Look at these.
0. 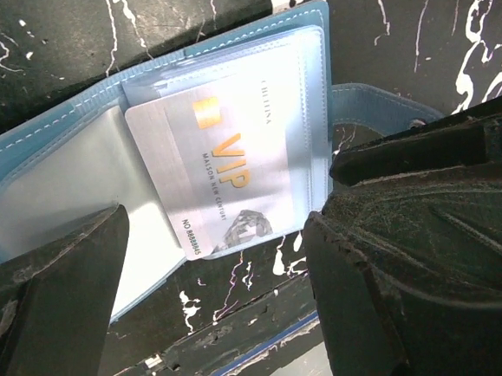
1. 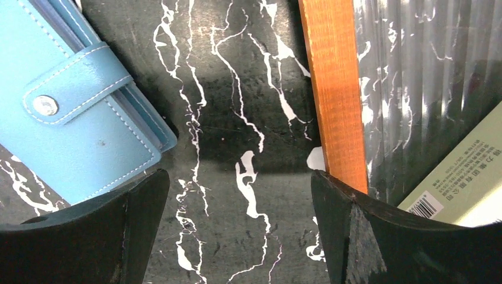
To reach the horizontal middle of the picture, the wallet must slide right.
